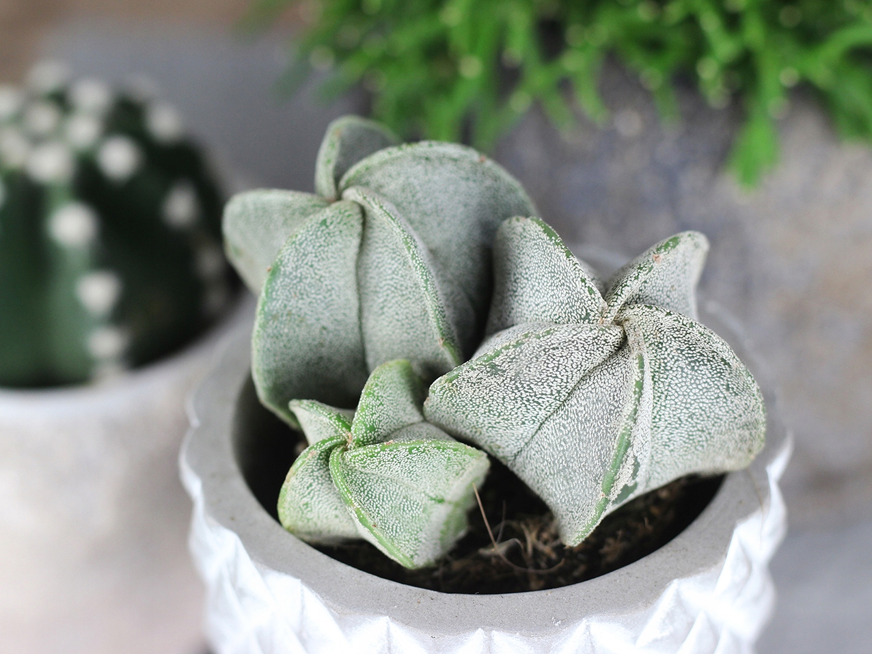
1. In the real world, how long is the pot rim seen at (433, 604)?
roughly 82 mm
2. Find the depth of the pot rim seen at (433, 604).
roughly 200 mm
